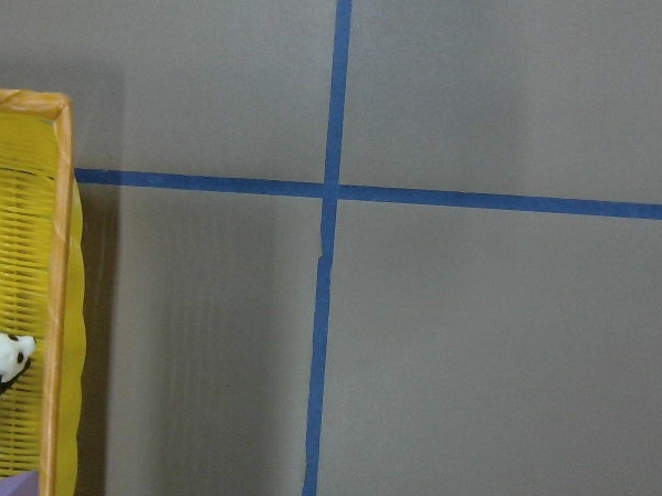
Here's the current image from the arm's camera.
Camera-to-point at 484,62 range (centimeters)? Return JSON. Answer: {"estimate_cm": 34.1}
Camera-to-point at 402,466 range (centimeters)? Return JSON. Answer: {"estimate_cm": 35.1}
Camera-to-point at 648,275 range (centimeters)? Return JSON. Answer: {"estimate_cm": 34.0}
